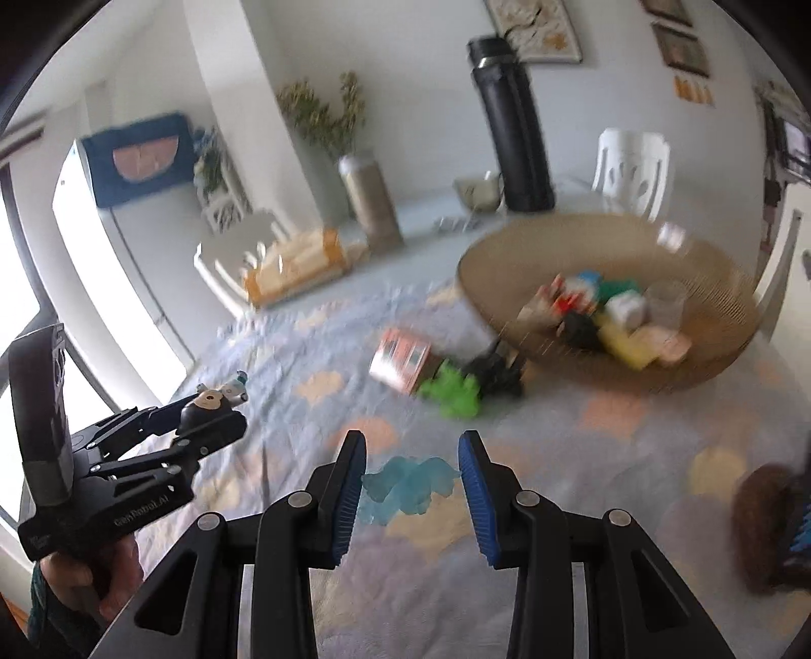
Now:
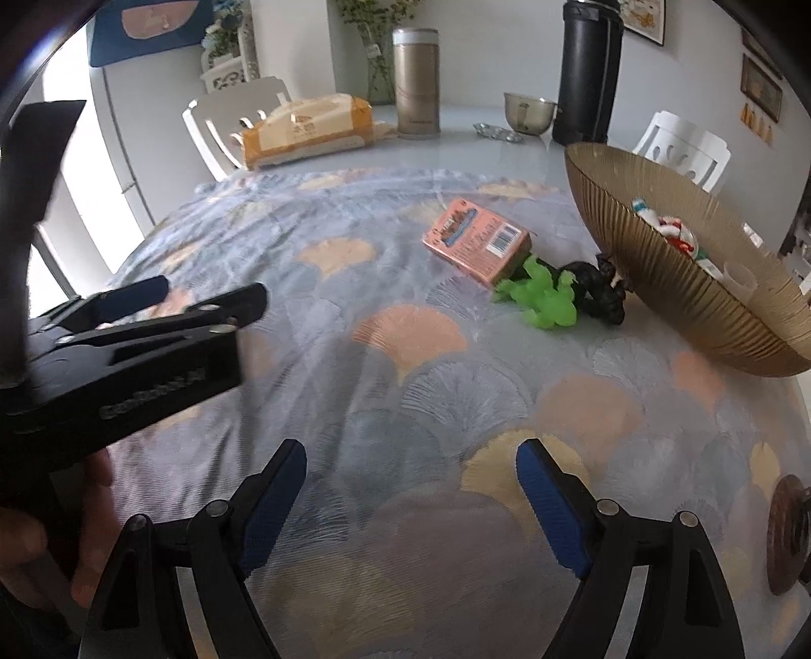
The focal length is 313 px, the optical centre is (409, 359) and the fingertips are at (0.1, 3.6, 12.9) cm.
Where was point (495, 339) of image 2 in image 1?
[418, 433]
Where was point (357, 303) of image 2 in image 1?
[330, 423]
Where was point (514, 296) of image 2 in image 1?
[433, 396]
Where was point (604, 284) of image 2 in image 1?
[501, 367]
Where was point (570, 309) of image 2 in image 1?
[473, 401]
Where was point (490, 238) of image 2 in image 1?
[407, 358]
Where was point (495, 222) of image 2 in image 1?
[408, 345]
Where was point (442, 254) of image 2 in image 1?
[383, 376]
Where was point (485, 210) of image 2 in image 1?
[404, 335]
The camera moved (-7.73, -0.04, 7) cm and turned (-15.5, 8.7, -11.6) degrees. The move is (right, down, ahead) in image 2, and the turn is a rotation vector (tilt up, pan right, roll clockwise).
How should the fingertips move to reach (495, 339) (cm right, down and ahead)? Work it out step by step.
Match in image 1: (418, 433)
Lens distortion: small
With the camera's turn undone = (418, 433) rotated by (15.5, -8.7, 11.6) degrees = (364, 343)
Shift in x = 364 − 495 = -131 px
Pixels from centre = 364 − 409 = -45 px
Depth = (focal length × move right − pixels from centre × move ahead) / shift = (313 × (-7.73) − (-45) × 7) / (-131) = (-2419.49 − (-315)) / (-131) = -2104.49 / (-131) = 16.1 cm
Right of the camera ≈ 4.6 cm
Down from the camera ≈ -1.1 cm
From the fingertips = (right, down, depth) − fingertips = (4.6, -1.1, 16.1) − (0.1, 3.6, 12.9) = (4.5, -4.7, 3.2) cm
Would closing now pinch that exact spot? no
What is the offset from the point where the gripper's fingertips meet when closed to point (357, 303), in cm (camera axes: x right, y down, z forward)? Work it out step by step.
Match in image 1: (330, 423)
Lens distortion: small
With the camera's turn undone = (330, 423) rotated by (15.5, -8.7, 11.6) degrees = (275, 316)
Shift in x = 275 − 357 = -82 px
Pixels from centre = 275 − 409 = -134 px
Depth = (focal length × move right − pixels from centre × move ahead) / shift = (313 × (-7.73) − (-134) × 7) / (-82) = (-2419.49 − (-938)) / (-82) = -1481.49 / (-82) = 18.1 cm
Right of the camera = (x − centre x) × depth / focal length = (357 − 409) × 18.1 / 313 = -3.0 cm
Down from the camera = (y − centre y) × depth / focal length = (303 − 359) × 18.1 / 313 = -3.2 cm
From the fingertips = (right, down, depth) − fingertips = (-3.0, -3.2, 18.1) − (0.1, 3.6, 12.9) = (-3.1, -6.8, 5.2) cm
Would closing now pinch that exact spot? no
